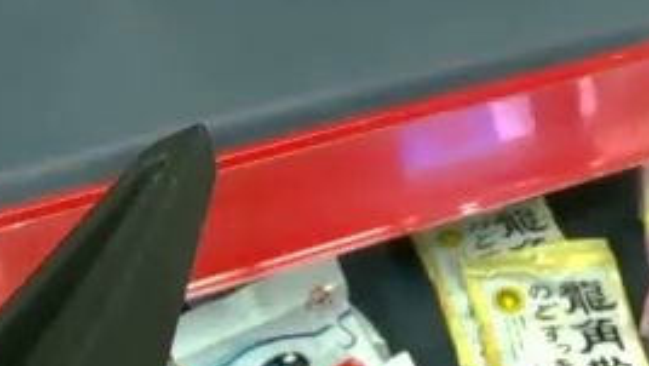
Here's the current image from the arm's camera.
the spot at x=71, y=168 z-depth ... 23.5 centimeters
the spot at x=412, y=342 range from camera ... 64.6 centimeters
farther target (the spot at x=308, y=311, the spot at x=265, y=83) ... the spot at x=308, y=311
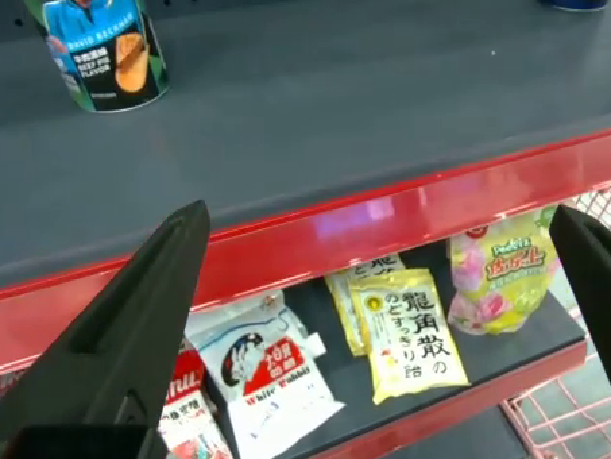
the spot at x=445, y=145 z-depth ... 25.8 centimeters
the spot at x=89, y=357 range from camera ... 7.9 centimeters
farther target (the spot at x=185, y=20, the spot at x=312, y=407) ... the spot at x=312, y=407
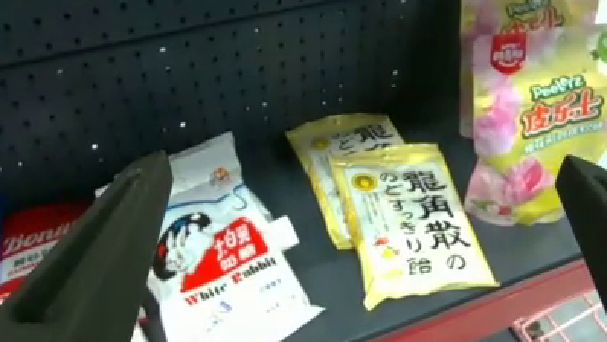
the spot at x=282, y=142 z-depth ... 61.9 centimeters
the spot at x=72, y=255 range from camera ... 9.3 centimeters
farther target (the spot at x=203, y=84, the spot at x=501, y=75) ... the spot at x=203, y=84
